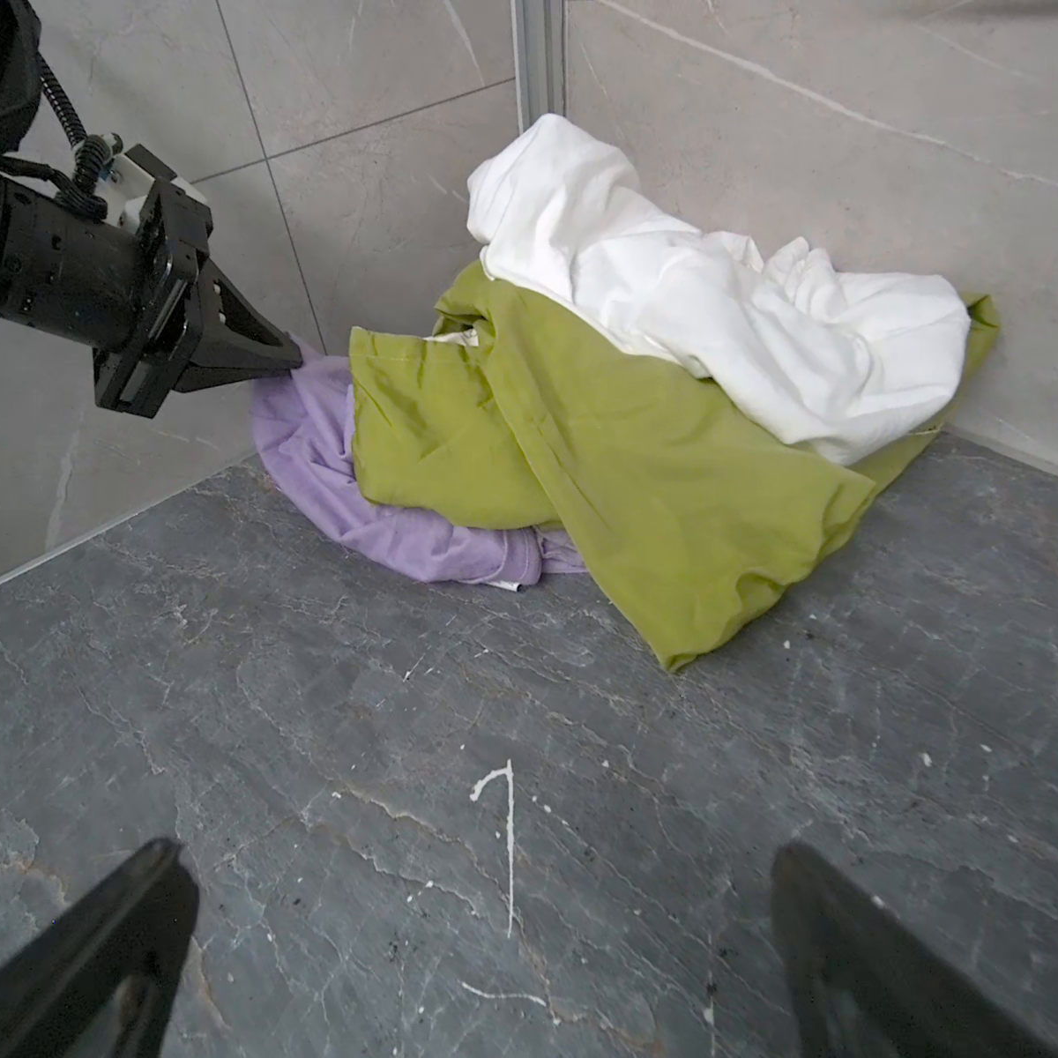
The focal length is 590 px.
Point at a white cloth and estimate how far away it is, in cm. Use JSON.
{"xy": [830, 350], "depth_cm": 36.4}
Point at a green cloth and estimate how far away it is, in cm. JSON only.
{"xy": [536, 428], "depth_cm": 31.7}
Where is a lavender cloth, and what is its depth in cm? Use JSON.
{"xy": [301, 406], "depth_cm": 37.7}
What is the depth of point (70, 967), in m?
0.06
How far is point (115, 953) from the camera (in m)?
0.07
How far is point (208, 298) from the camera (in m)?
0.32
